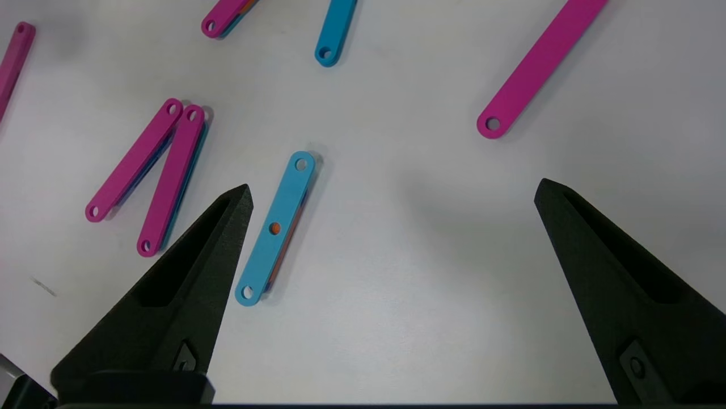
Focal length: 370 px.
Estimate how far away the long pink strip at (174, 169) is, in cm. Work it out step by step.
Physical size ≈ 12.8 cm
Opposite edges: (145, 256), (197, 106)
Apparent size = √((197 - 145)² + (256 - 106)²) = 159 px
Distance from the camera = focal length × physical size / apparent size = 370 × 12.8 / 159 = 29.8 cm
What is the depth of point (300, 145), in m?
0.282
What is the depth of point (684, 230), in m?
0.212
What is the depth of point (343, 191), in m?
0.269
